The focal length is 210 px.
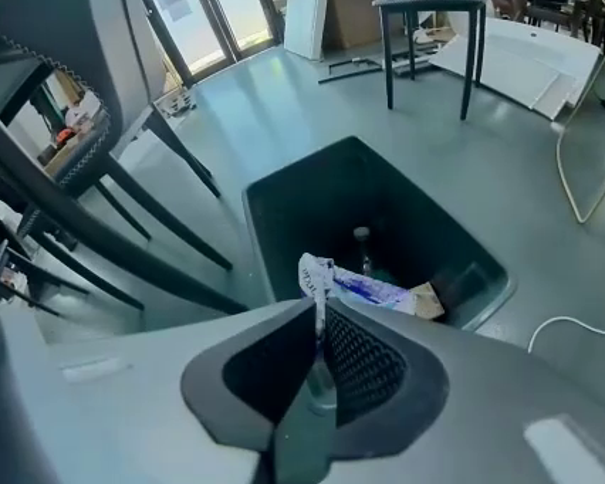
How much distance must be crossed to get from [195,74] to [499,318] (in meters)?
3.728

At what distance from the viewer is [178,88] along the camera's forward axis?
2299 millimetres

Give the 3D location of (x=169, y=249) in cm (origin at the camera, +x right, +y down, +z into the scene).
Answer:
(-44.9, 3.8, 69.0)

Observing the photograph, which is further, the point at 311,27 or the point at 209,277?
the point at 311,27

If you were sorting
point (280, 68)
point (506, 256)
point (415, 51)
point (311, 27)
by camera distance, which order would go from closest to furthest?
point (506, 256) → point (415, 51) → point (311, 27) → point (280, 68)

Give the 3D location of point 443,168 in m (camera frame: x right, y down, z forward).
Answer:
(0.386, -0.189, 0.487)

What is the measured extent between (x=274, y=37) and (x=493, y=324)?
12.476 feet

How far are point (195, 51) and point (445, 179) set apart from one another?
346.3 cm

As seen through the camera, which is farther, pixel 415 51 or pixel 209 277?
pixel 415 51

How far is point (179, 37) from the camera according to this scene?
6.116 feet

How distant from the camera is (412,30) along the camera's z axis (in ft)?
1.866

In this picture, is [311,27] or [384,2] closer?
[384,2]

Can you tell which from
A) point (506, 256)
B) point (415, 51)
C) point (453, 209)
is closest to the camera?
point (506, 256)

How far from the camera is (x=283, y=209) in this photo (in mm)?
391

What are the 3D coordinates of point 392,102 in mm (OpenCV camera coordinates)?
(353, -538, 680)

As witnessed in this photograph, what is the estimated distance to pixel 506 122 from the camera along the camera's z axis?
0.464 meters

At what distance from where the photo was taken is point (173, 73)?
214.7 cm

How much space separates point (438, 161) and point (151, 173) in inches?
56.36

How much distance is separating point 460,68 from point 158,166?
1.746m

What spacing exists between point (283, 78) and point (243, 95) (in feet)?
1.079

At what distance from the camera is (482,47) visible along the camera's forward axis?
1.469 ft

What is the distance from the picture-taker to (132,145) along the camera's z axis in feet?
5.164

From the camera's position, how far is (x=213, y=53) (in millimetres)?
2210
